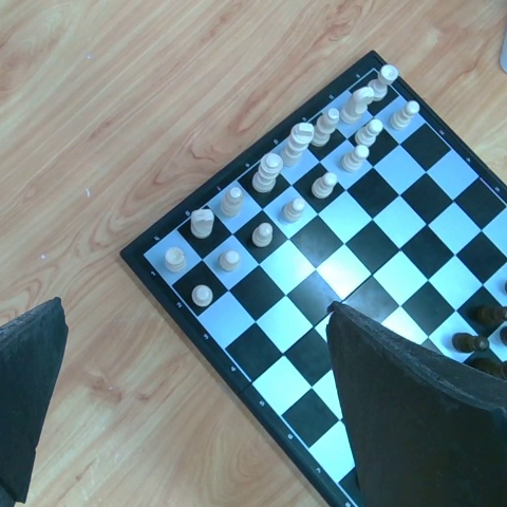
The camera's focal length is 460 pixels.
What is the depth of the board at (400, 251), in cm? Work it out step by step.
True size: about 27.9 cm
Edges: (234, 392), (492, 174)
Size in the image = sqrt((492 - 234)^2 + (392 - 174)^2) = 338 px
Depth = focal length * true size / size in the image = 460 * 27.9 / 338 = 38.0 cm
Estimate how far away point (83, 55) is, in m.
0.405
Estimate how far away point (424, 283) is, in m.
0.360
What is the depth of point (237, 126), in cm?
39.7
